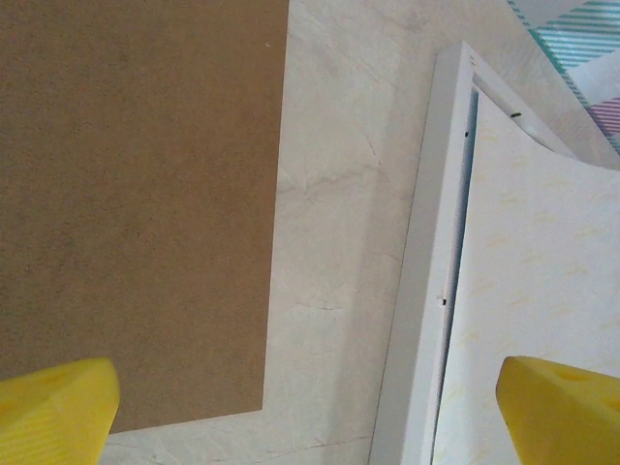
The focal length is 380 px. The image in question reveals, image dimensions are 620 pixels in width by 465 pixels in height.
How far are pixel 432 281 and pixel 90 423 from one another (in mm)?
219

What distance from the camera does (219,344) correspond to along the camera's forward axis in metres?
0.192

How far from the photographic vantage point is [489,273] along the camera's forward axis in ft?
1.053

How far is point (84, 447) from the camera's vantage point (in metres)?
0.080

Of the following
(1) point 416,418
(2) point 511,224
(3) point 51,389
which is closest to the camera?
(3) point 51,389

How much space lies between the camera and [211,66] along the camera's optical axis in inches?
7.91

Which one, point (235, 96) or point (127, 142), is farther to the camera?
point (235, 96)

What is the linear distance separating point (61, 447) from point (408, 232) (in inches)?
9.65

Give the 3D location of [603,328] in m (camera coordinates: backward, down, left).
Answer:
(-0.474, 0.120, -0.376)

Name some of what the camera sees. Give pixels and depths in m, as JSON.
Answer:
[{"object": "brown backing board", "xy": [135, 194], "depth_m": 0.174}]

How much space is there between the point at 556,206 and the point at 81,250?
43.7 centimetres

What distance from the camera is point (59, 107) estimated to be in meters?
0.159

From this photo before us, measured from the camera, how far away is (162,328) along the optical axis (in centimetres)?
17.6

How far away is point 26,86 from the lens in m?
0.153

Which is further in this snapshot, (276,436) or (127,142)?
(276,436)

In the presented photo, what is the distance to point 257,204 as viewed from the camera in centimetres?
21.1

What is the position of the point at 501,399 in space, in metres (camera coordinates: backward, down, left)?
(-0.093, 0.041, -0.048)

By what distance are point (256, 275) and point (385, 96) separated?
167 mm
